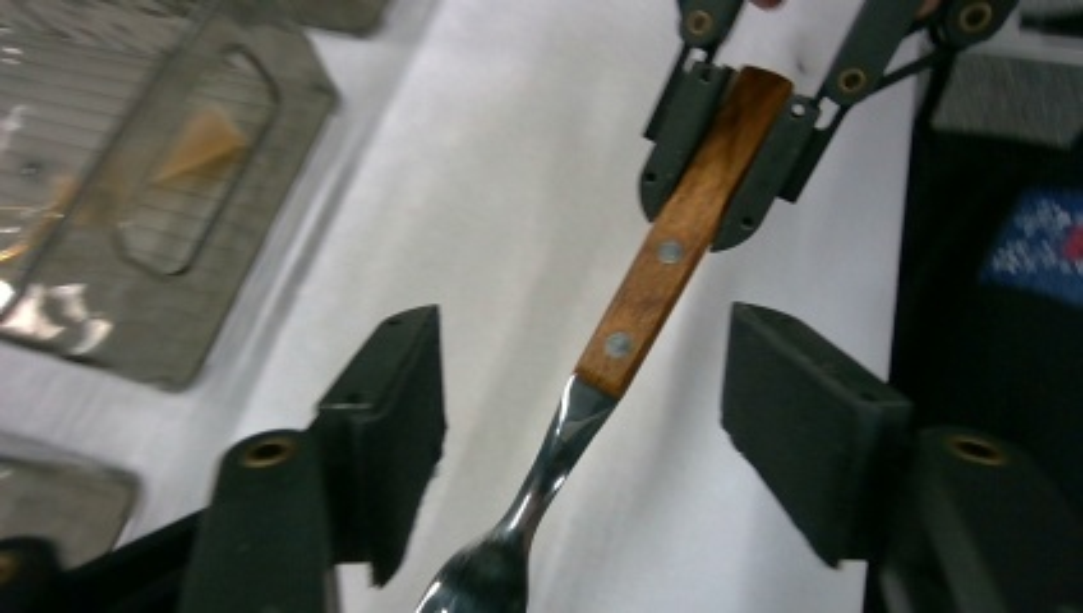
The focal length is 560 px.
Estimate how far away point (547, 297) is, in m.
0.21
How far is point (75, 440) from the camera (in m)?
0.21
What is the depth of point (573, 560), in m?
0.17
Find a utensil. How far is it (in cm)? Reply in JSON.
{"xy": [478, 583], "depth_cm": 9.8}
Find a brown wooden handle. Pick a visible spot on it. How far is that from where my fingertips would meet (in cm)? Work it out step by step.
Where the fingertips would meet: pixel (588, 344), depth ~ 11.4 cm
Brown wooden handle: pixel (683, 233), depth ~ 11.9 cm
Ahead = object depth - fingertip depth = 11.9 - 11.4 = 0.5 cm
Right of the fingertips ~ 2.1 cm
Down from the fingertips ~ -2.3 cm
Total distance = sqrt(ahead**2 + right**2 + down**2) = sqrt(0.5**2 + 2.1**2 + (-2.3)**2) = 3.2 cm
